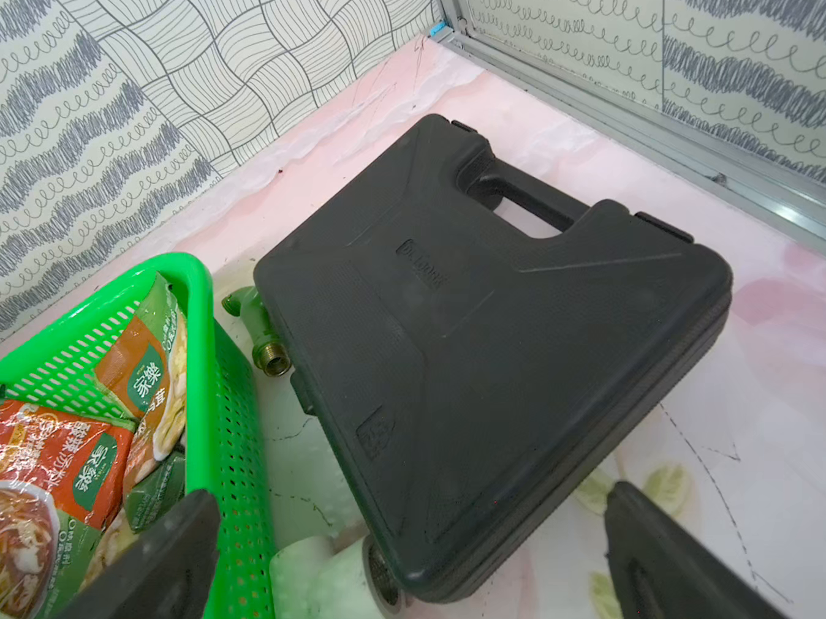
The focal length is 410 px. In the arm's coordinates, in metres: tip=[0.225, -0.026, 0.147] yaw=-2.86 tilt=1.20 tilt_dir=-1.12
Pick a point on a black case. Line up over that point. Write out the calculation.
Black case: pixel (491, 326)
Where the gripper would land: (524, 578)
Offset right in the image ≈ 0.012 m, ignoring height (the point only appears left of the landing spot because of the viewpoint)
Offset up in the image ≈ 0.086 m
Image right, in the arm's axes = (cos(yaw), sin(yaw)) = (cos(-2.86), sin(-2.86)) = (-0.961, -0.278)
Image up, in the arm's axes = (-sin(yaw), cos(yaw)) = (0.278, -0.961)
Move = offset right × image right + offset up × image up = 0.012 × (-0.961, -0.278) + 0.086 × (0.278, -0.961) = (0.012, -0.086) m
New position = tip + move = (0.225, -0.026) + (0.012, -0.086) = (0.237, -0.112) m
Length of the move = √(0.012² + (-0.086)²) = 0.087 m
Lined up before moving (within 0.02 m)? 0.087 ≥ 0.02, so no
